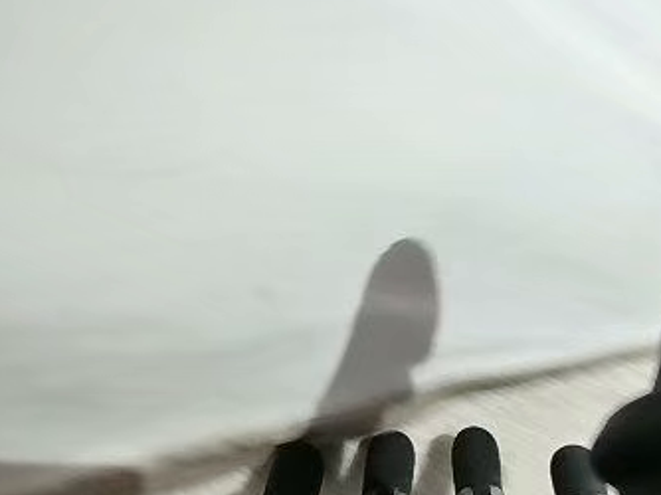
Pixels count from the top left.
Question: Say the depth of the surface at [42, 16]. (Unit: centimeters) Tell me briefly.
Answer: Along the camera's viewing axis, the surface at [42, 16] is 15.8 cm out.

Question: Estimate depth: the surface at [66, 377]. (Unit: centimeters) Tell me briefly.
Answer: In this image, the depth of the surface at [66, 377] is roughly 11.4 cm.

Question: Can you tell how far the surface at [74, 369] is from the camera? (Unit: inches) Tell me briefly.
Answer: From the lens, the surface at [74, 369] is about 4.5 in away.

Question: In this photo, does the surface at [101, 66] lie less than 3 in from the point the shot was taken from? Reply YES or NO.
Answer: NO

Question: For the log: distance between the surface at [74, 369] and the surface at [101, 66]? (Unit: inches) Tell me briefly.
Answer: The distance of the surface at [74, 369] from the surface at [101, 66] is about 3.1 in.

